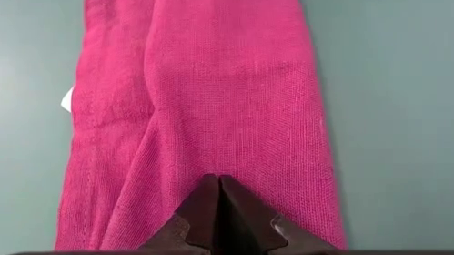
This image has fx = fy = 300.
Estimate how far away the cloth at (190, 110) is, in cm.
14.0
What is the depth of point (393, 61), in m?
0.110
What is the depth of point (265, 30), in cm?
13.1
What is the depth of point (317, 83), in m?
0.116
